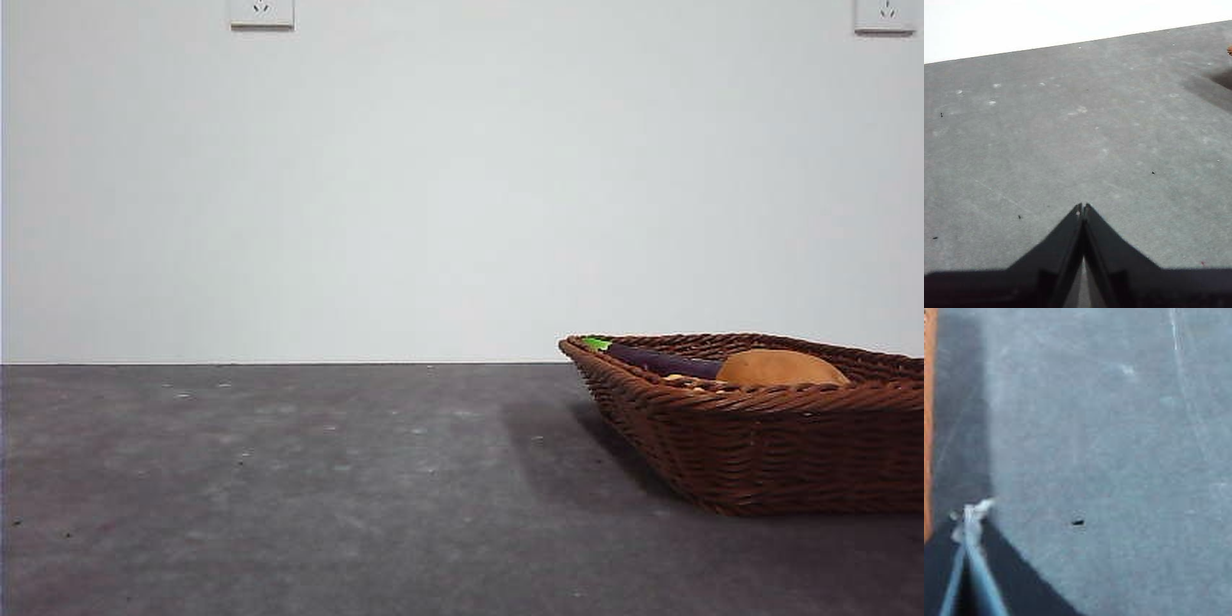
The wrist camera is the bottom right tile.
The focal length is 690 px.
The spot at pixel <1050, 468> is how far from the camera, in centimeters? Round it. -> I'd estimate 32 cm.
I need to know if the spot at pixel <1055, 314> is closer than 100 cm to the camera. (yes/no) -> yes
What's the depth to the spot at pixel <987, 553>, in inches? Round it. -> Depth: 4 in.
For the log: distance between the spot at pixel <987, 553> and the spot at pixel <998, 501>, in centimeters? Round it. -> Best guess: 20 cm.
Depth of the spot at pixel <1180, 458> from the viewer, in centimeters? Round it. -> Somewhere near 33 cm.
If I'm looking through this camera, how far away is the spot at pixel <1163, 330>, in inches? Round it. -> Its depth is about 17 in.
